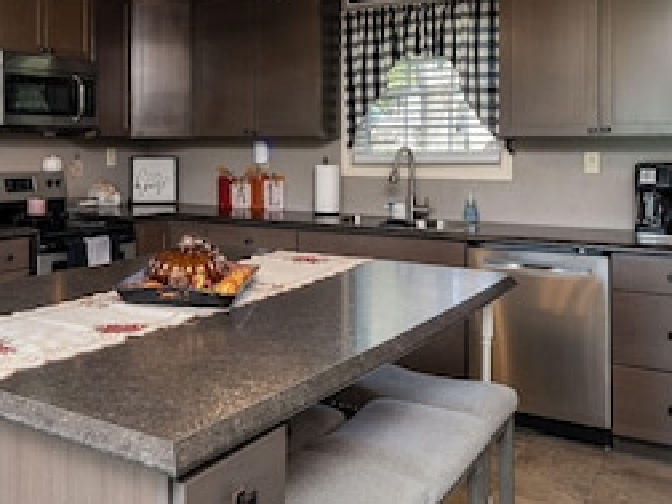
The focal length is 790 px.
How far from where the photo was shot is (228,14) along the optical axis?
15.8 ft

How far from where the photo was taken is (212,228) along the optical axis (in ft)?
15.2

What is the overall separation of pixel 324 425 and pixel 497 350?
1936mm

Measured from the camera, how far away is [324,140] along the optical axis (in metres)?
4.88

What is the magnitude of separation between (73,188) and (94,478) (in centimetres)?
400

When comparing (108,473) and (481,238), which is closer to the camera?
(108,473)

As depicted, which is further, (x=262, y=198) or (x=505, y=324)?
(x=262, y=198)

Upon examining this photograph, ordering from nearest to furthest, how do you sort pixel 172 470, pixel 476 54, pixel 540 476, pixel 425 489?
pixel 172 470
pixel 425 489
pixel 540 476
pixel 476 54

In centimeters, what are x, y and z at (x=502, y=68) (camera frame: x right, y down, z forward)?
(80, -94, 415)

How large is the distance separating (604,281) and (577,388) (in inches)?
19.5

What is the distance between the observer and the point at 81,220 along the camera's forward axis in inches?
170

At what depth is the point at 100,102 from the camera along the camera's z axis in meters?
4.57

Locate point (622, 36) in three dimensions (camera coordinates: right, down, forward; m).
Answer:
(1.27, -1.01, 3.91)

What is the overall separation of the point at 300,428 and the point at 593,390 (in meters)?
2.05

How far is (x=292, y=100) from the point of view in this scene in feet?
15.4

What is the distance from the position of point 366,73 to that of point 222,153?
118 centimetres

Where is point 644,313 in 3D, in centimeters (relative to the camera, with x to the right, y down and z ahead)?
(125, 23, 375)

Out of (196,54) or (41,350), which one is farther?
(196,54)

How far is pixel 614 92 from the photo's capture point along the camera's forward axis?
13.0ft

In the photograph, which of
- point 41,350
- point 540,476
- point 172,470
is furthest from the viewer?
point 540,476

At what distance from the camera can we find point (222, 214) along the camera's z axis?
15.8ft

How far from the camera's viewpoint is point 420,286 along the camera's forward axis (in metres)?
2.38

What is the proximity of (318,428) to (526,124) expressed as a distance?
2.46 metres
